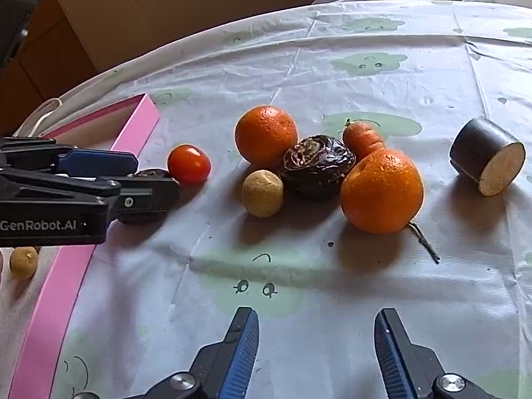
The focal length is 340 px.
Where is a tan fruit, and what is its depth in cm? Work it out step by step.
Location: (263, 188)
Opposite edges: (262, 170), (262, 217)
Span in the image = 217 - 170 = 47 px
Physical span ≈ 2.5 cm
Depth = focal length · physical span / span in the image = 340 · 2.5 / 47 = 18.1 cm
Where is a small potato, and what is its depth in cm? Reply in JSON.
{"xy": [25, 258], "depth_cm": 19.5}
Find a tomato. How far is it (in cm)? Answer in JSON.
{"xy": [189, 165], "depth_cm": 21.1}
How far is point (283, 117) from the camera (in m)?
0.203
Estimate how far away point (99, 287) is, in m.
0.184
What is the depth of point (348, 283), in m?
0.153
